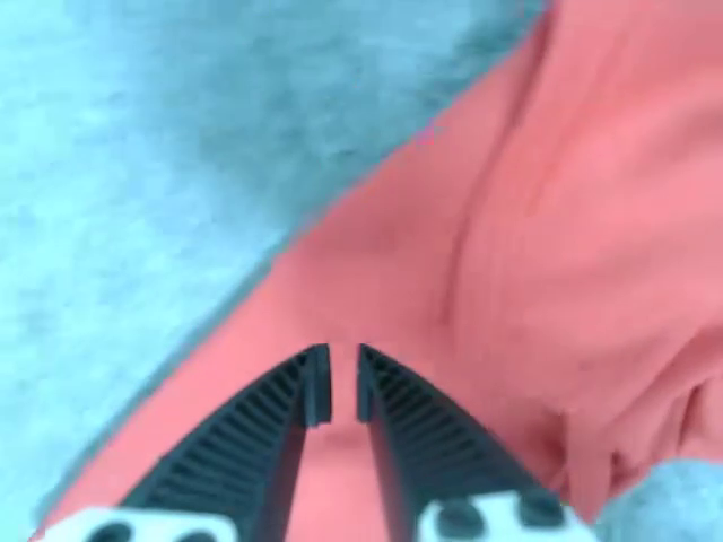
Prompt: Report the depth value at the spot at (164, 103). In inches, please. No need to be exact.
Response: 5

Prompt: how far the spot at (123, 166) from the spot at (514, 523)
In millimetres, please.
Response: 126

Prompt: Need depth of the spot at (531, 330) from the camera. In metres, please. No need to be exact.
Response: 0.16

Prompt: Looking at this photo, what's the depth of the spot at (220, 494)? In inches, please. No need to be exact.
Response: 3

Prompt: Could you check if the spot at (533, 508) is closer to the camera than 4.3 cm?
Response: nope

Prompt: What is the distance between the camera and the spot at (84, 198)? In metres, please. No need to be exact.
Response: 0.14

